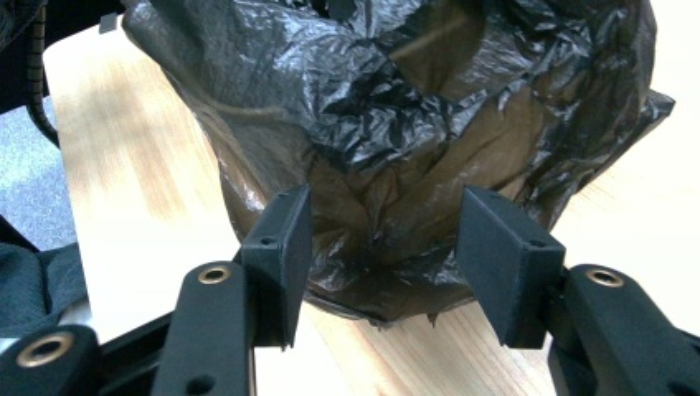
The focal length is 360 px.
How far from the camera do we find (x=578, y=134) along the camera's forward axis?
129mm

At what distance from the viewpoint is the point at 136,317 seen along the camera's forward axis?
22.3 cm

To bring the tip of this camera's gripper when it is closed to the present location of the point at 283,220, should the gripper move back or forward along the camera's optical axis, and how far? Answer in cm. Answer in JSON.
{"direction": "back", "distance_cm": 3.3}

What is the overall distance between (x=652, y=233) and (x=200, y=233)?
0.942ft

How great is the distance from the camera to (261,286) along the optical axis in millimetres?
71

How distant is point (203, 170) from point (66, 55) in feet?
1.014

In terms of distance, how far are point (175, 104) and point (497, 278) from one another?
13.77 inches

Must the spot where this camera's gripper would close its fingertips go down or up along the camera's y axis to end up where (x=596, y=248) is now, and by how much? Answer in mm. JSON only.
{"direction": "down", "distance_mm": 23}

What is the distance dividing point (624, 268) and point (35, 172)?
1.662 meters

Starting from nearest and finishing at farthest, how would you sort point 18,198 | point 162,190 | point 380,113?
point 380,113, point 162,190, point 18,198

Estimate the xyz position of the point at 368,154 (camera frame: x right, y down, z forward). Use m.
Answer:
(0.005, -0.012, 0.100)

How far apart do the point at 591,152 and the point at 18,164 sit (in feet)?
5.730

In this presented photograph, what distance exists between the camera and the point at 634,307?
56mm

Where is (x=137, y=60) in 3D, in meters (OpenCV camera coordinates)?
(-0.239, -0.156, 0.403)

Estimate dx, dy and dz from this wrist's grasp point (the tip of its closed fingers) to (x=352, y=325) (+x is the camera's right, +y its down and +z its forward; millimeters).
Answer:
(-7, 66, 90)

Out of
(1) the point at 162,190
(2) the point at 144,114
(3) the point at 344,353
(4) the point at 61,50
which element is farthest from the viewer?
(4) the point at 61,50

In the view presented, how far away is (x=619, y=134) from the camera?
13.3 cm

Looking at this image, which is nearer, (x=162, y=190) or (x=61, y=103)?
(x=162, y=190)

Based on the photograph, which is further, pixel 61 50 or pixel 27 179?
pixel 27 179

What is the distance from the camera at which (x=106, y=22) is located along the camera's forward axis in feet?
1.539

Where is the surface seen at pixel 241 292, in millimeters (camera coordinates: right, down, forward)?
(-19, 17, 62)

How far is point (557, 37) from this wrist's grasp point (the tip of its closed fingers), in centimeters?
8.5

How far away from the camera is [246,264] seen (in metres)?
0.070

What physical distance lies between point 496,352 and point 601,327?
5.95 inches

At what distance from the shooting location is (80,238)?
0.875 ft

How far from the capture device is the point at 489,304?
82 millimetres

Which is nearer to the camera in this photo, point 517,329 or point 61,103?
point 517,329
